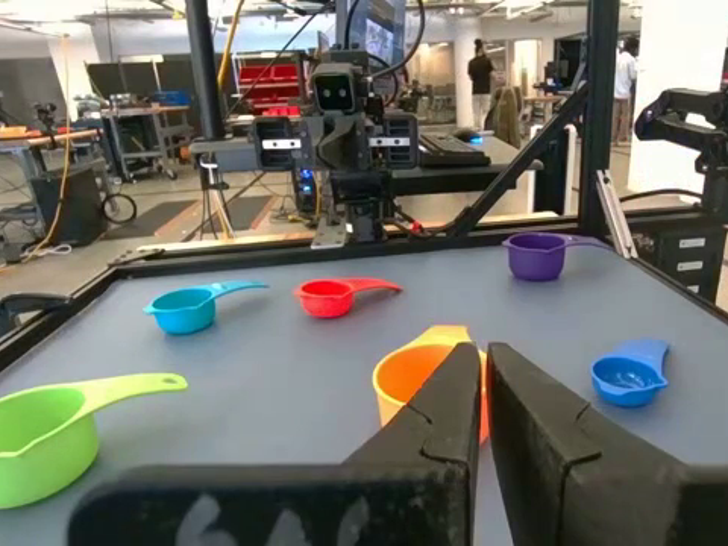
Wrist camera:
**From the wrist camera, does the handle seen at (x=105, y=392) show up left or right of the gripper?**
left

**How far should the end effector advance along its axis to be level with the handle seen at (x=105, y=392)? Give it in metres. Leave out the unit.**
0.203

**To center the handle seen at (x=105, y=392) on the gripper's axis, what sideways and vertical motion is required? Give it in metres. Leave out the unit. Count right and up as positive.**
(-0.250, -0.141)

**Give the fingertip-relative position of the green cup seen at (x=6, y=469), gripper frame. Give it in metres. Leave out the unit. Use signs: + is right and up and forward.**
(-0.271, -0.153, 0.139)

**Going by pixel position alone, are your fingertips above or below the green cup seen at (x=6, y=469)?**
above

